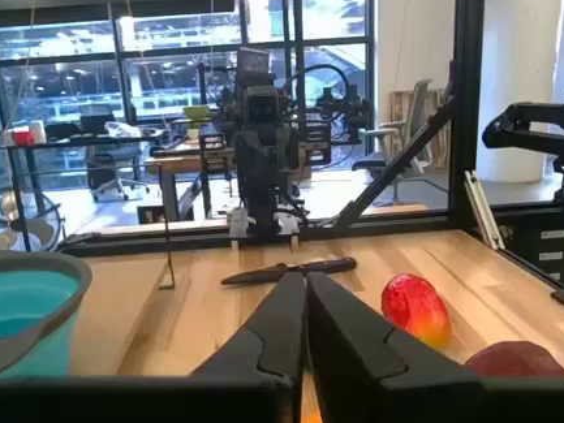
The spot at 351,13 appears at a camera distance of 378.6 centimeters.
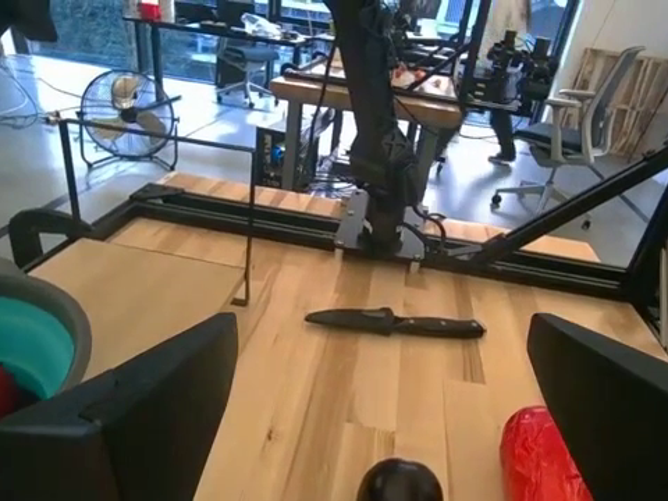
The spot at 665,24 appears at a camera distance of 342.1 centimeters.
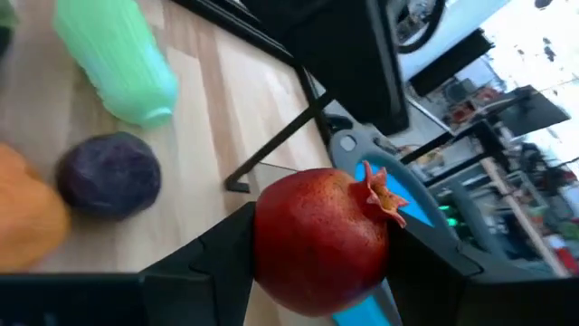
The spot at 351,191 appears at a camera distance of 9.2 centimeters.
